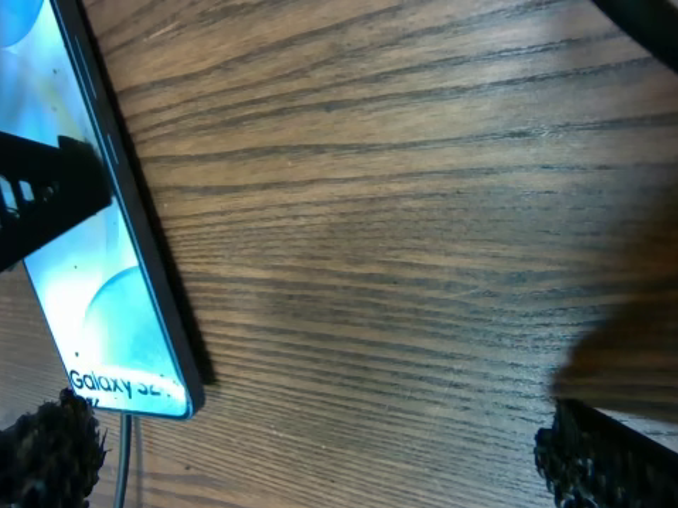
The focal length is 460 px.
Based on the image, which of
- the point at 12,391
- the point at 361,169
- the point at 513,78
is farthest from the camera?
the point at 12,391

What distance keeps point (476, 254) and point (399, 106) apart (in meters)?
0.037

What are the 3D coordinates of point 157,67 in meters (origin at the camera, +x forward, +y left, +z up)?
(0.133, 0.053, 0.055)

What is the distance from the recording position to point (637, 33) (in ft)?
0.257

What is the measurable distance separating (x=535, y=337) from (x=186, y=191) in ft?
0.354

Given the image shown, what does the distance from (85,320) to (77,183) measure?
0.202ft

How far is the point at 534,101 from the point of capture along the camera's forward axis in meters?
0.089

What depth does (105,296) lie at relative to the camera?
0.162 metres

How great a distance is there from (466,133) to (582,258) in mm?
35

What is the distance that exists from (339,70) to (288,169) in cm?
2.9

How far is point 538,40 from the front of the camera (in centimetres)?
8.5

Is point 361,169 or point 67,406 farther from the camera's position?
point 361,169

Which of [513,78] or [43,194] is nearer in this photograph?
[513,78]

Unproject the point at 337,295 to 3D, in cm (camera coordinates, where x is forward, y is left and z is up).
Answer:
(12.8, 0.0, -1.1)

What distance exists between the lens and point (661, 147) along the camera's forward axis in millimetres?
82

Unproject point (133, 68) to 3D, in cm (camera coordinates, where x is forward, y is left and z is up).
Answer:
(13.8, 6.3, 5.7)

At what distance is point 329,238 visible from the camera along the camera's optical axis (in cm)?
12.3

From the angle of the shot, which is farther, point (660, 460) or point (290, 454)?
point (290, 454)

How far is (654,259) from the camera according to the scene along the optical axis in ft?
0.289

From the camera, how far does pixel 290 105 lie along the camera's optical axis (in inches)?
4.55

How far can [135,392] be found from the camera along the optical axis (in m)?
0.171

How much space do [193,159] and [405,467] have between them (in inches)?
4.41

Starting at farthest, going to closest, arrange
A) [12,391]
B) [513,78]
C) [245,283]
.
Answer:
[12,391] → [245,283] → [513,78]
